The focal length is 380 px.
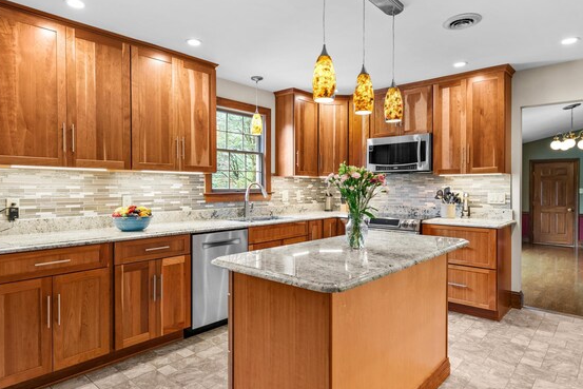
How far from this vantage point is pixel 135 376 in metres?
2.54

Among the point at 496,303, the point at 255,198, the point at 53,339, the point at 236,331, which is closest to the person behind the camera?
the point at 236,331

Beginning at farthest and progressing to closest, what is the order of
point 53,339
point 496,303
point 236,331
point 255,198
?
point 255,198 > point 496,303 > point 53,339 > point 236,331

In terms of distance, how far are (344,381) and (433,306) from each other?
1.05 m

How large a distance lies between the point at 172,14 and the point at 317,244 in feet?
6.21

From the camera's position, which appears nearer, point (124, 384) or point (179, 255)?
point (124, 384)

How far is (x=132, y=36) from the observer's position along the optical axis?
3025 mm

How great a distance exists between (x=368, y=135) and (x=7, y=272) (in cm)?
395

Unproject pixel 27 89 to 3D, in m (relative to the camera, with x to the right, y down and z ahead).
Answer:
(-1.75, -0.70, 2.50)

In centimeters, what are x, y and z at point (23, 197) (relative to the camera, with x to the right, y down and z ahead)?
(-194, 2, 273)

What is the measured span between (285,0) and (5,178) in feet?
7.49

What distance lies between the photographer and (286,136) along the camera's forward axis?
4.73m

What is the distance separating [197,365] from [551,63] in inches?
168

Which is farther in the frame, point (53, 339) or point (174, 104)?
point (174, 104)

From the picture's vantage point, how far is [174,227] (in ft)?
10.7

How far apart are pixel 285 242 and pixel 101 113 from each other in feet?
6.99

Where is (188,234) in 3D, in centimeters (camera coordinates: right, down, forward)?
(-85, 33, 311)

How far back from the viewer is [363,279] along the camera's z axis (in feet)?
4.96

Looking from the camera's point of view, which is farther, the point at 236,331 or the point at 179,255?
the point at 179,255

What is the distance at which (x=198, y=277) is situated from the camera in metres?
3.18

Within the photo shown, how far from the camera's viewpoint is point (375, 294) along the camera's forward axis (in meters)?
1.84

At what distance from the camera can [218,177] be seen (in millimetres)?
4231

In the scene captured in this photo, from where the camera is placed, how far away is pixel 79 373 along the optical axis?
8.39ft
